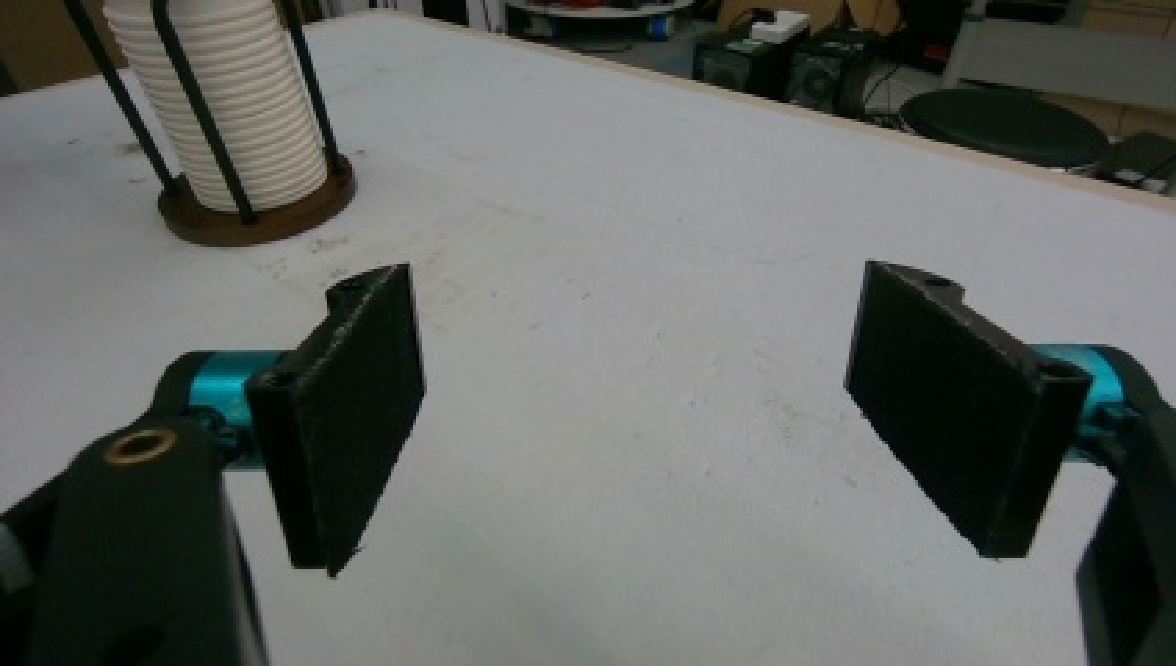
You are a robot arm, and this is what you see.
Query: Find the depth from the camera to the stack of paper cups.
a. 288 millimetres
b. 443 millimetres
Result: a
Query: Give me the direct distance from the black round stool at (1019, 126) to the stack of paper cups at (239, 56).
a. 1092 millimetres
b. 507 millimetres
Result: a
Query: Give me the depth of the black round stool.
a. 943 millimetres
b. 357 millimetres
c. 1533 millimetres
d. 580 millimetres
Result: a
